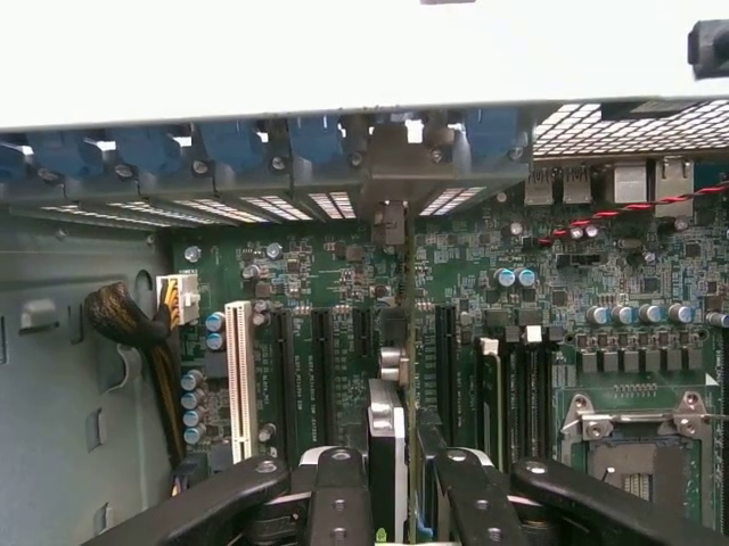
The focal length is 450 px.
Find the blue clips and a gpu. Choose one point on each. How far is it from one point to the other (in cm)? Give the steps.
Blue clips: pixel (235, 149), depth ≈ 10.5 cm
Gpu: pixel (387, 438), depth ≈ 13.1 cm
Gap in the image plane ≈ 8.6 cm
Depth gap = 13.1 − 10.5 = 2.6 cm
Total distance = √(gap in the image plane² + depth gap²) = √(8.6² + 2.6²) = 9.0 cm
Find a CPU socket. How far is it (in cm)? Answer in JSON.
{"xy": [638, 444], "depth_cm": 22.3}
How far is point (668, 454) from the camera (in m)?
0.223
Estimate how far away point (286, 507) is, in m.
0.096
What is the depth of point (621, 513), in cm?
8.5
